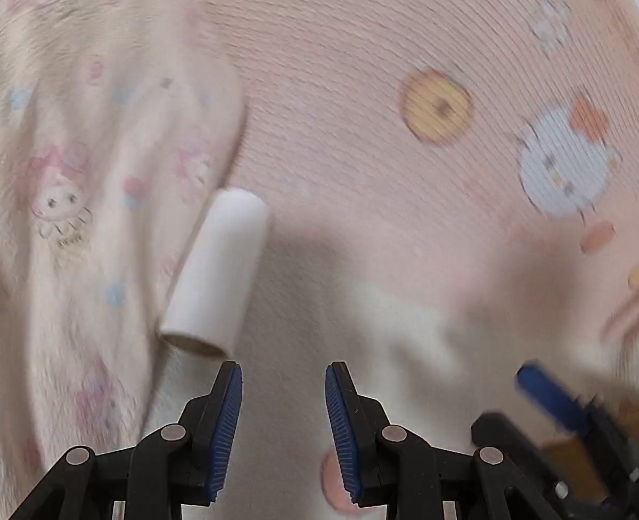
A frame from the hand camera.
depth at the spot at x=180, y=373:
18.6cm
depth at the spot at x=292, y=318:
24.9cm
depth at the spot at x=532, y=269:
36.4cm
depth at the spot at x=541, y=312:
36.9cm
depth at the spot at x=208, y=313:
17.2cm
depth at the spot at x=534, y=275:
36.4cm
